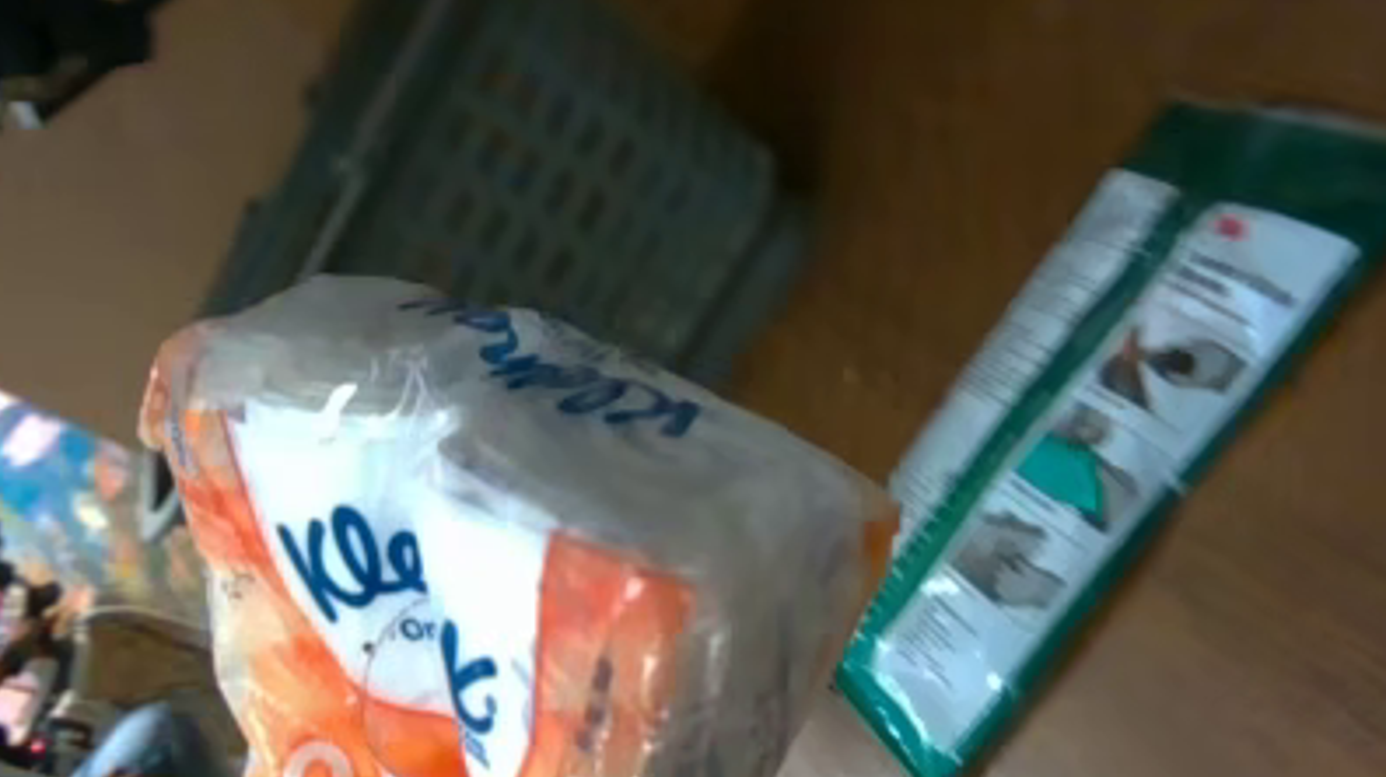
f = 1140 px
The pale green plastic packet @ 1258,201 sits 45.7 cm from the camera.
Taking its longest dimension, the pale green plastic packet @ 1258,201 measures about 30.8 cm.
